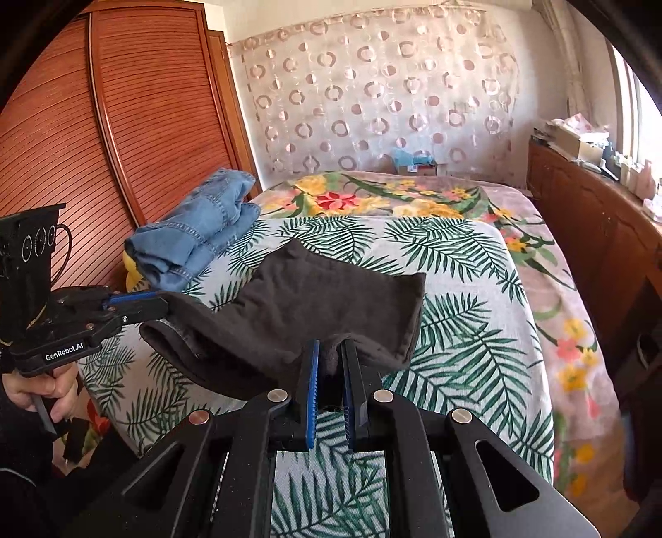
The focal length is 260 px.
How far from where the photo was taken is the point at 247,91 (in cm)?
175.1

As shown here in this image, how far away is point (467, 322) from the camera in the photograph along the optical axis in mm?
249

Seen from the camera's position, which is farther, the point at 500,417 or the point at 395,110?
the point at 395,110

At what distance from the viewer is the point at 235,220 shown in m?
0.468

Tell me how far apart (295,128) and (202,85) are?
3.676 feet

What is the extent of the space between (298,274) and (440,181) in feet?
4.123

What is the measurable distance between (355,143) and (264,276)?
1949 millimetres

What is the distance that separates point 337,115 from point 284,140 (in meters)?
0.554

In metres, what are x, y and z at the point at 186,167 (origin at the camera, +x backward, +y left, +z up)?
(-0.977, 0.663, 0.549)

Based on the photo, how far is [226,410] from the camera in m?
0.217

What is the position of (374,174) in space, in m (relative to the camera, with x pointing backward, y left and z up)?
(-1.392, -0.267, 0.647)

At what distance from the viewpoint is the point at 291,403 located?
3.07 inches

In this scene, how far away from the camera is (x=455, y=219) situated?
16.44 inches

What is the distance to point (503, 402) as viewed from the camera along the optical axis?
172 millimetres

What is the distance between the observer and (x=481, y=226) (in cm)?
38.7

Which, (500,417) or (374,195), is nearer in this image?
(500,417)

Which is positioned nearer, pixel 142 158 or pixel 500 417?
pixel 500 417
